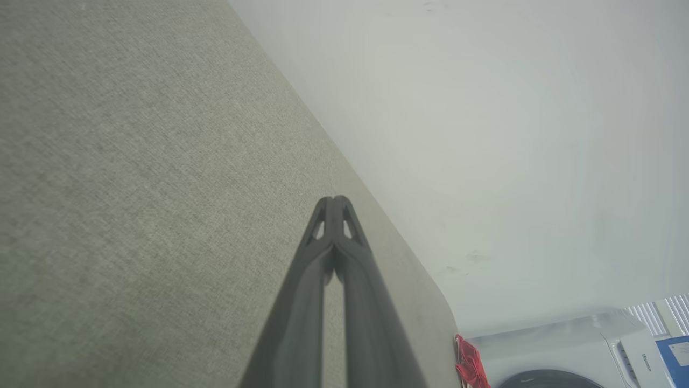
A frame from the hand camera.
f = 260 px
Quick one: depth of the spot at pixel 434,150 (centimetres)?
67.1 centimetres
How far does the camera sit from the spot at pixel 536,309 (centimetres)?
97.8 centimetres
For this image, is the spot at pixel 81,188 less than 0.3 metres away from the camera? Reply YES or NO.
YES
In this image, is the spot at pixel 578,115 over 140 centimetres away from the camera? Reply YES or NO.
NO
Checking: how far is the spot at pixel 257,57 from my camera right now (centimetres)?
32.6 centimetres
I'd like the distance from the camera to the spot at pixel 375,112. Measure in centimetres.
63.3 centimetres
